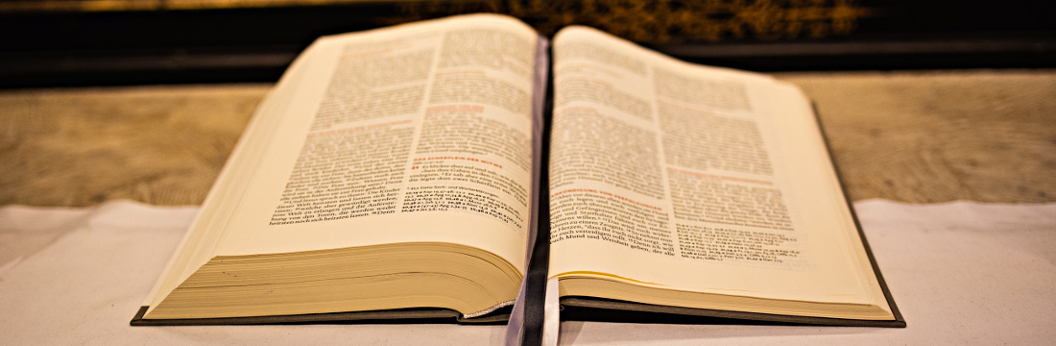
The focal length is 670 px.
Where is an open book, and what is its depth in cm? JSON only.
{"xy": [465, 189], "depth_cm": 32.7}
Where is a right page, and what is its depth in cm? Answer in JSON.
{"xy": [695, 185], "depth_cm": 37.4}
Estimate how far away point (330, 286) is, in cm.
31.4
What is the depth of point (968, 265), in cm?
35.3
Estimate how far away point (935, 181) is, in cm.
42.4
